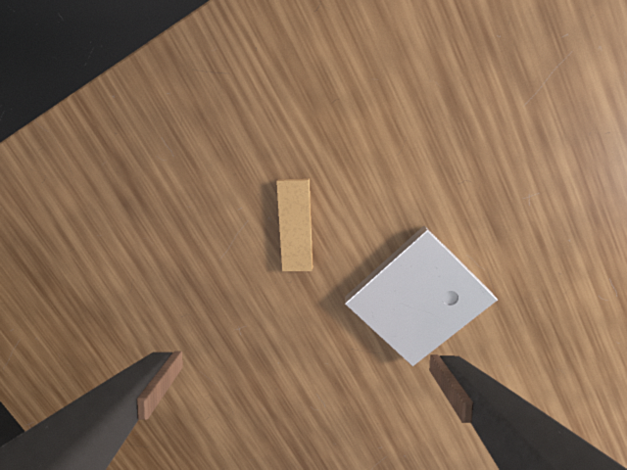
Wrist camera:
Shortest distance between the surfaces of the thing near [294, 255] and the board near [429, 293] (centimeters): 4
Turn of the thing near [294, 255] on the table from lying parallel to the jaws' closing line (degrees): 87
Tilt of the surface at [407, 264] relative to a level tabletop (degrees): 0
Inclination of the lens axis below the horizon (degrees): 73
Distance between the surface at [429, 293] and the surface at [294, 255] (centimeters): 11
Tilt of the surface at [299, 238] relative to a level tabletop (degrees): 0
